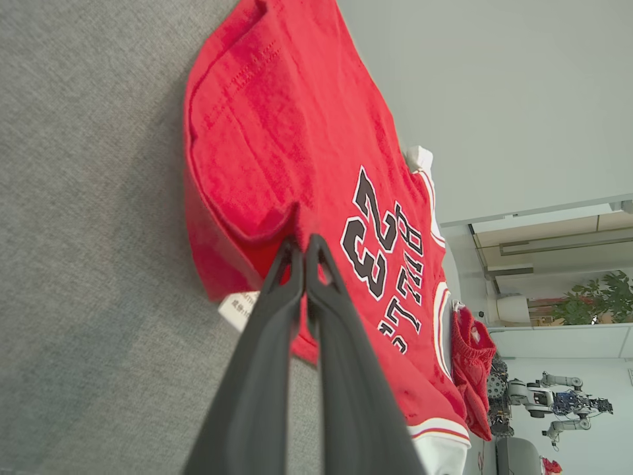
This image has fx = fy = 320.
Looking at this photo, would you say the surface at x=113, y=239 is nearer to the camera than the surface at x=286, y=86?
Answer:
yep
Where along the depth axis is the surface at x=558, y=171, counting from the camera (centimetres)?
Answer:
81.3 centimetres
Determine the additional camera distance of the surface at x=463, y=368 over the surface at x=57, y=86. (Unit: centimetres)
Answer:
36.6 centimetres
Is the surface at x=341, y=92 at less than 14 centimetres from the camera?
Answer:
nope
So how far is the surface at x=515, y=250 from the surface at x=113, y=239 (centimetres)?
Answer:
472.9 centimetres
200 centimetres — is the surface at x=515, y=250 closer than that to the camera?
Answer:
nope
